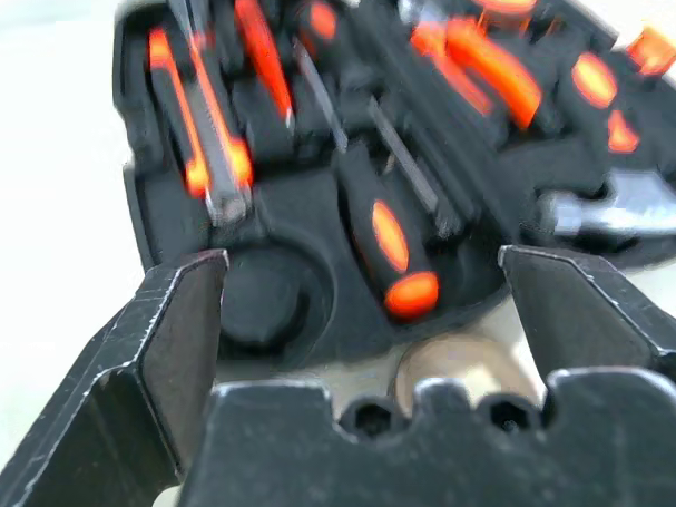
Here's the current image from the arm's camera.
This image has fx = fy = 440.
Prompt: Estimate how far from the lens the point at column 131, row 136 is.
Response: 8.0 inches

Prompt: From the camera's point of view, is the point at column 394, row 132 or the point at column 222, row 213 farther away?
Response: The point at column 394, row 132

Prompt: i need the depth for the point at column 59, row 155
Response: 8.8 inches

